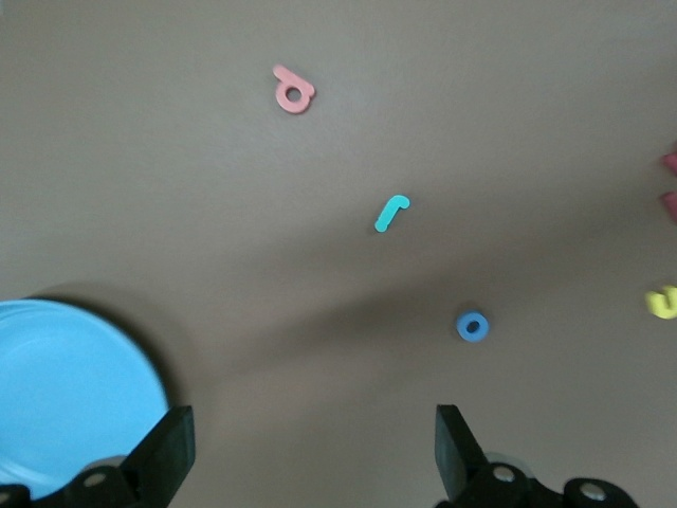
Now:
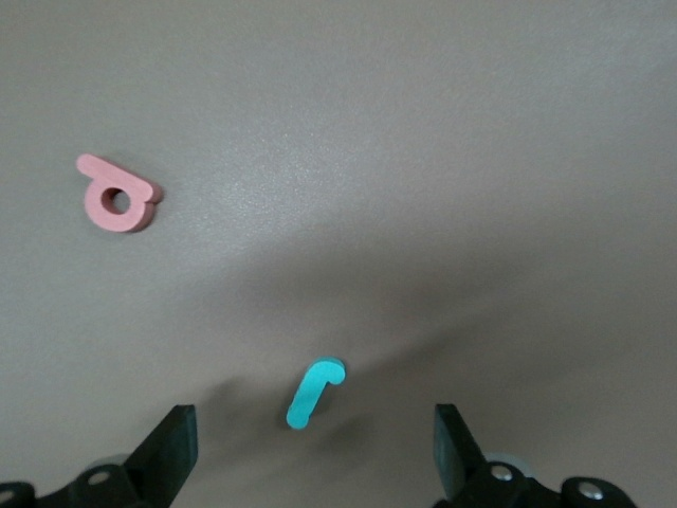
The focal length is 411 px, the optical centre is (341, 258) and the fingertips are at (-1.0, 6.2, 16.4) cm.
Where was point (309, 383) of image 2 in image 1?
[389, 207]
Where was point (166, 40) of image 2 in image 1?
out of view
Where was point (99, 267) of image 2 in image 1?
[279, 133]
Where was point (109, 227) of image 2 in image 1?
[288, 109]
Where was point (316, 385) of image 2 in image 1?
[393, 208]
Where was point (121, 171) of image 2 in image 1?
[297, 77]
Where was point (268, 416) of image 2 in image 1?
[364, 224]
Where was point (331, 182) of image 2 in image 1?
[411, 95]
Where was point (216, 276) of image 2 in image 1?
[342, 143]
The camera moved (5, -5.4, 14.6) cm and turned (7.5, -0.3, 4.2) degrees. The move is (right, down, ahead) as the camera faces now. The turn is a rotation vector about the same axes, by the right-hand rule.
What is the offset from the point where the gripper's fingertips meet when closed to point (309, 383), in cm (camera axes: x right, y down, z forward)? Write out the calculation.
Same point in image 1: (389, 207)
Lens distortion: small
With the camera's turn undone = (389, 207) rotated by (-7.5, 0.3, -4.2) degrees = (389, 258)
Disparity in y = 258 - 383 = -125 px
Pixels from centre = 258 - 258 = 0 px
Depth = (focal length * move down - pixels from centre * move ahead) / disparity = (411 * (-5.4) - 0 * 14.6) / (-125) = (-2219.4 - 0) / (-125) = -2219.4 / (-125) = 17.8 cm
Right of the camera = (x - centre x) * depth / focal length = (309 - 341) * 17.8 / 411 = -1.4 cm
Down from the camera = (y - centre y) * depth / focal length = (383 - 258) * 17.8 / 411 = 5.4 cm
From the fingertips = (right, down, depth) - fingertips = (-1.4, 5.4, 17.8) - (-1.0, 6.2, 16.4) = (-0.4, -0.8, 1.4) cm
Between the fingers? maybe
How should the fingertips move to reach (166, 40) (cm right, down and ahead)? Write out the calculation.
Same point in image 1: out of view, so can't triangulate
Depth ≈ 16.6 cm
Right of the camera ≈ -7.2 cm
Down from the camera ≈ -8.9 cm
From the fingertips = (right, down, depth) - fingertips = (-7.2, -8.9, 16.6) - (-1.0, 6.2, 16.4) = (-6.2, -15.1, 0.2) cm
Between the fingers? no
